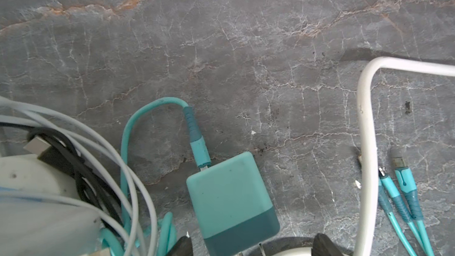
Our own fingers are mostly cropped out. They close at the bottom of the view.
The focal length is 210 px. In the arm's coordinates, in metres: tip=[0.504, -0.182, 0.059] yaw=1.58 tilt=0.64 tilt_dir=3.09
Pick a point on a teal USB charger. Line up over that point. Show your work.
Teal USB charger: pixel (231, 202)
Spot straight below the gripper: (250, 241)
Error right in the image ≈ -0.010 m
Error up in the image ≈ 0.018 m
Image right, in the arm's axes = (cos(yaw), sin(yaw)) = (cos(1.58), sin(1.58)) = (-0.009, 1.000)
Image up, in the arm's axes = (-sin(yaw), cos(yaw)) = (-1.000, -0.009)
Move = error right × image right + error up × image up = -0.010 × (-0.009, 1.000) + 0.018 × (-1.000, -0.009) = (-0.018, -0.010) m
New position = tip + move = (0.504, -0.182) + (-0.018, -0.010) = (0.486, -0.192) m
Distance to move = √((-0.018)² + (-0.010)²) = 0.021 m
Lined up to begin with (within 0.02 m)? 0.021 ≥ 0.02, so no
